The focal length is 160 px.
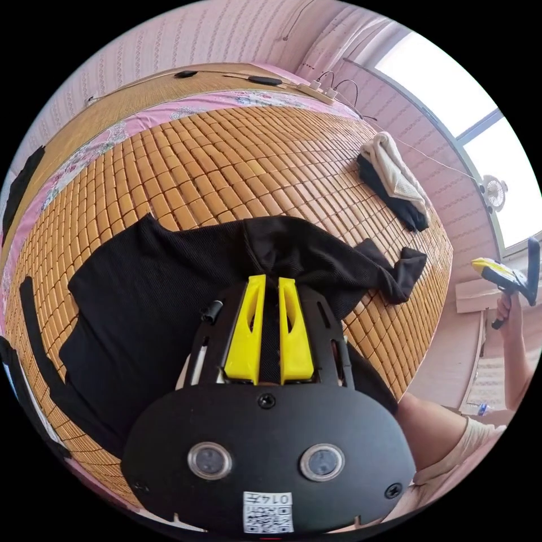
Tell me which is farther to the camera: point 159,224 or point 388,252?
point 388,252

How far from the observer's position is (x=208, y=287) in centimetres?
19.8

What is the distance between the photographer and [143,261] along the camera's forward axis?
172mm

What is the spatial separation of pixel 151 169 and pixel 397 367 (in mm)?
665

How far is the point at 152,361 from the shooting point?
0.154m

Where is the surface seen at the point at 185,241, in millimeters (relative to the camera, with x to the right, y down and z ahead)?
(-120, -47, 194)

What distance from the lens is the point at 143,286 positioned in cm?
16.6

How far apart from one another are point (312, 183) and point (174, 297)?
32.8 centimetres

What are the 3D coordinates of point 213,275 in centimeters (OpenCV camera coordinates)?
(-8.0, -0.1, 20.1)

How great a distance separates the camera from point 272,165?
0.905 feet

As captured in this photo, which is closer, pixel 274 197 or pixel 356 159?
pixel 274 197

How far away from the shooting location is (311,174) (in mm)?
303

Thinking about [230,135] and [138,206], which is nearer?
[138,206]

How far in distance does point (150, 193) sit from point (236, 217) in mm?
159

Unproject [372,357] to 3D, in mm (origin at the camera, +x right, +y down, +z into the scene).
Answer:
(192, 157, 249)

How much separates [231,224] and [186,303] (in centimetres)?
12.1

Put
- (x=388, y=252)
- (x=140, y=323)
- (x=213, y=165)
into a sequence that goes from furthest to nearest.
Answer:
1. (x=388, y=252)
2. (x=213, y=165)
3. (x=140, y=323)

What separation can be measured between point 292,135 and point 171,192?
34.6 centimetres

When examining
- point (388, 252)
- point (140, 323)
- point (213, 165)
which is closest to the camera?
point (140, 323)

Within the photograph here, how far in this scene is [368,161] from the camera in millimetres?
338

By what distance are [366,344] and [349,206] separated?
29.1 centimetres

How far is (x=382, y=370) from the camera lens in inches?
9.90

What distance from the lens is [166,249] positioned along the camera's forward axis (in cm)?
19.0
